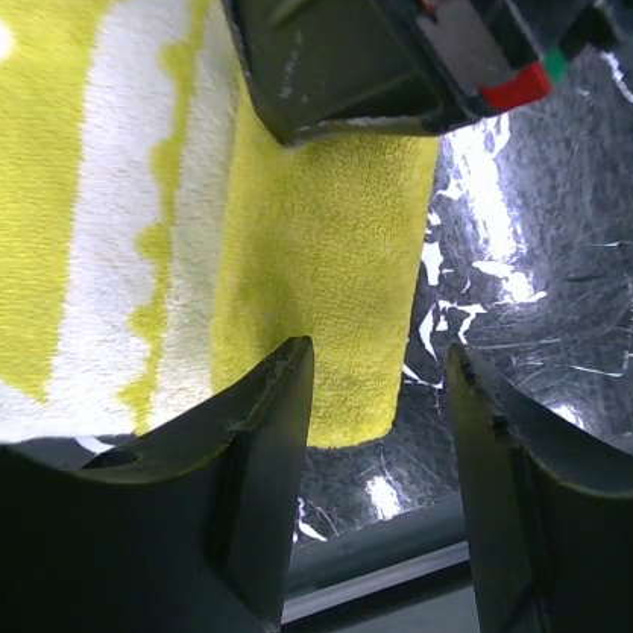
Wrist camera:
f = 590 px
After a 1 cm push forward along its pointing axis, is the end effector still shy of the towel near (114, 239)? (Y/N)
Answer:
Y
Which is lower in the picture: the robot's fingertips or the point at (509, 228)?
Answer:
the robot's fingertips
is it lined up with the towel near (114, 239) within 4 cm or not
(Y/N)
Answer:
N
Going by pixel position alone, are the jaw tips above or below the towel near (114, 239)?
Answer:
below
